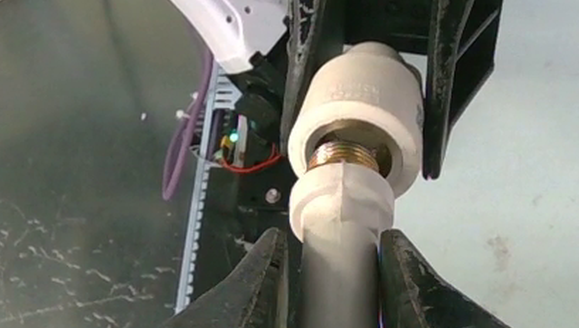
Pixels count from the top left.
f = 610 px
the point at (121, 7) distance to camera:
75.9 cm.
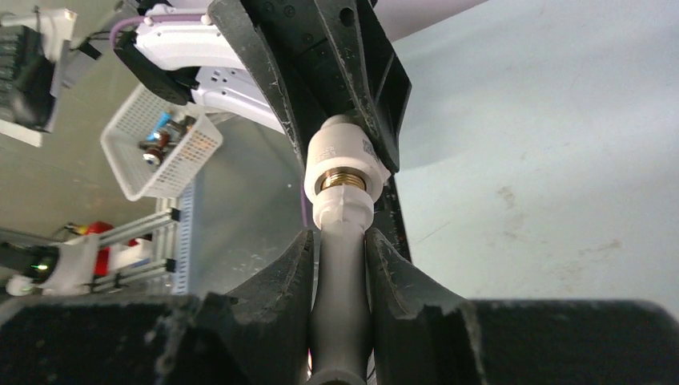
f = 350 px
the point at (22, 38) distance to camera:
50.7 cm.
